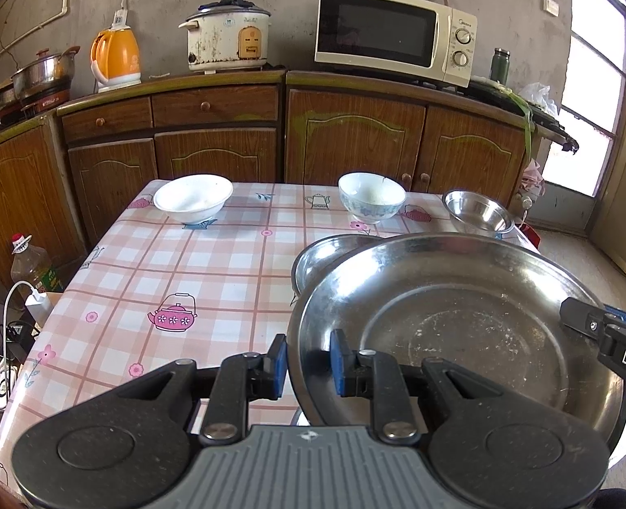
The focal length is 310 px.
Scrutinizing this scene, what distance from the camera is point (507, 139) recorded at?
753mm

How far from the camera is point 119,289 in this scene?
0.387m

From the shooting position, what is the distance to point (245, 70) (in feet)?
2.706

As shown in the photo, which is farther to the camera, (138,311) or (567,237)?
(567,237)

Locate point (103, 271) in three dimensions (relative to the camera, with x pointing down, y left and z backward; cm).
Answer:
(2.3, 34.0, -40.7)

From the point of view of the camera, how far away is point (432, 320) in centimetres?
19.5

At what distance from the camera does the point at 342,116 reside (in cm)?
75.4

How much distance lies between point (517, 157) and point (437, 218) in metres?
0.473

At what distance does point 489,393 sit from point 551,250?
195.6 centimetres

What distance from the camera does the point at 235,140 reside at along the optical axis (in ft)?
2.619

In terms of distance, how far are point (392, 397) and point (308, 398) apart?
0.182 feet

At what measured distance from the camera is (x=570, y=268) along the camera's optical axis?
130.2 cm

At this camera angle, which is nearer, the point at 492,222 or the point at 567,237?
the point at 492,222

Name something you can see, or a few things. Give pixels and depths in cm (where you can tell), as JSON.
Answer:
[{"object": "white bowl", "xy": [193, 198], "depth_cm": 57.8}, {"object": "large steel plate", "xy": [455, 318], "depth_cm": 19.5}, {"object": "blue-patterned bowl", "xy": [372, 198]}, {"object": "oil bottle", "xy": [30, 265]}, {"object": "table", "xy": [169, 277], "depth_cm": 42.3}]

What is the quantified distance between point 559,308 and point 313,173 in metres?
0.755

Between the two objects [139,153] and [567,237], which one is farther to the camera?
[567,237]

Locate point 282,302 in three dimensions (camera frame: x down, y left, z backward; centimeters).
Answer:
(6.5, 4.1, -40.4)

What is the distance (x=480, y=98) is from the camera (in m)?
0.808
